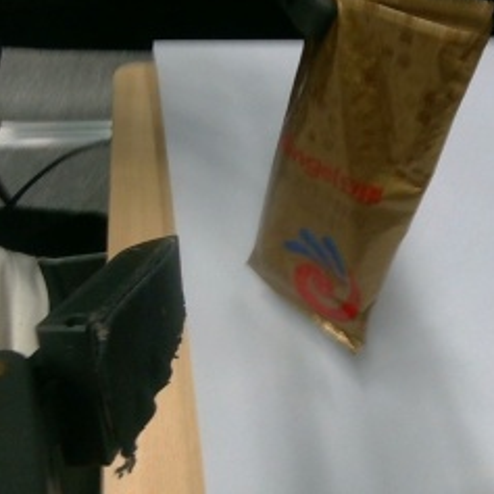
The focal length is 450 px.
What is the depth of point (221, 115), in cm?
45.2
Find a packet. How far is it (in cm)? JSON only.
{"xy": [384, 73], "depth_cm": 18.2}
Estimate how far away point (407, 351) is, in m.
0.32
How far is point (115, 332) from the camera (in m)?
0.07
